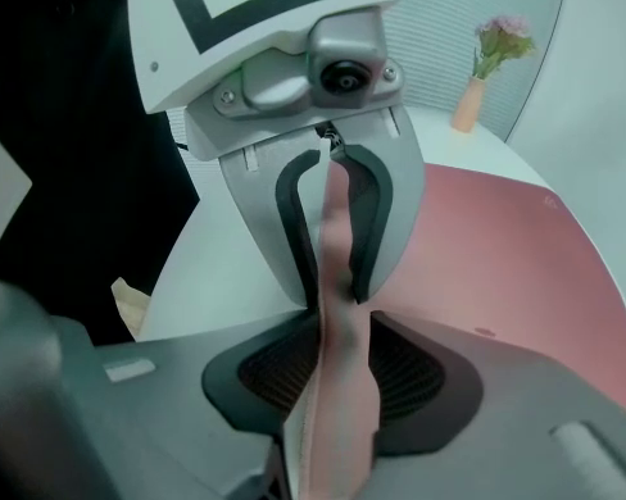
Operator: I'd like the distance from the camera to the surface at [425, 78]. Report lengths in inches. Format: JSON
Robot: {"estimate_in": 19.5}
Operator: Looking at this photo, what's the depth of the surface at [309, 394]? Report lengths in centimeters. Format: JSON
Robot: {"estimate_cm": 11.0}
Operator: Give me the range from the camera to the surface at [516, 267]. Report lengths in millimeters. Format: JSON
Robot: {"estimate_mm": 133}
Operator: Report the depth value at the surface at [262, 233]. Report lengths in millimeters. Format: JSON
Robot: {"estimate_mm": 111}
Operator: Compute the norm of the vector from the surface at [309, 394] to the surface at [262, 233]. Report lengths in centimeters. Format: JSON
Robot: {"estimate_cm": 10.0}
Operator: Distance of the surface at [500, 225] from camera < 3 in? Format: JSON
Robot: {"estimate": false}
